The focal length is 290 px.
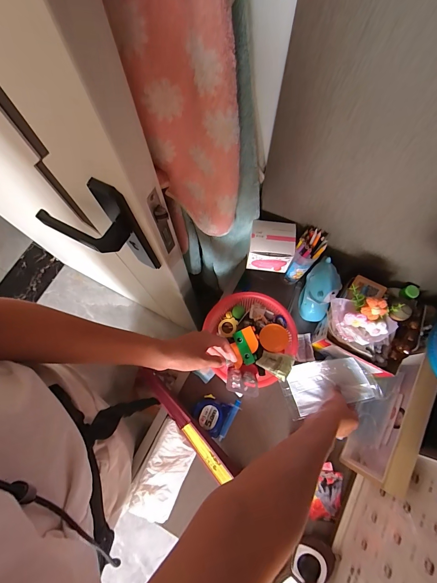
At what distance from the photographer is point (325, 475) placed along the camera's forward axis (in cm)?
52.2

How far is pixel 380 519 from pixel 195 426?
318 mm

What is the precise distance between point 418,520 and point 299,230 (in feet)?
1.46

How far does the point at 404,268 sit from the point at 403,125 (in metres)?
0.26

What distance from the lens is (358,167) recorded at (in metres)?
0.37

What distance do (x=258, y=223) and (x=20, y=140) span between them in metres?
0.36

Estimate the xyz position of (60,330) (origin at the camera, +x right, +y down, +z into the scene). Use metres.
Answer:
(-0.196, 0.048, 0.360)

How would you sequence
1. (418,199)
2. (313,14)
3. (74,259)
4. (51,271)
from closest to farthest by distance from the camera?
(313,14) < (418,199) < (74,259) < (51,271)

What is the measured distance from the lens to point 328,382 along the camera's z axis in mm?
547

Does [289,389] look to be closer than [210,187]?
No

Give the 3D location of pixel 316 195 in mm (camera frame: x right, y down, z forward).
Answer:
(152, -148, 447)

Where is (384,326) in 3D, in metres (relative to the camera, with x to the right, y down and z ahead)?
(0.261, 0.056, 0.456)

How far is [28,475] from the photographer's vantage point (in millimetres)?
259

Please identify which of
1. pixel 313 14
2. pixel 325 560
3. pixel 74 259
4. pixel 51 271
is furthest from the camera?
pixel 51 271

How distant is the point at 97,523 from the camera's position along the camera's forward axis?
0.36 metres

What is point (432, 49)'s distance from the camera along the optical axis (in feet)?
0.79

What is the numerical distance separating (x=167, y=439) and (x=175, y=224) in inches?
15.60

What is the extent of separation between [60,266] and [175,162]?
1153 mm

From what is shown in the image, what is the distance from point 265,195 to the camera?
501 mm

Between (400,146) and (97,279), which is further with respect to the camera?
(97,279)

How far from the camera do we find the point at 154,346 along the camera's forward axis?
1.331 feet

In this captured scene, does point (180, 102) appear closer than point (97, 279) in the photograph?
Yes

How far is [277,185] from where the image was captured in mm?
466
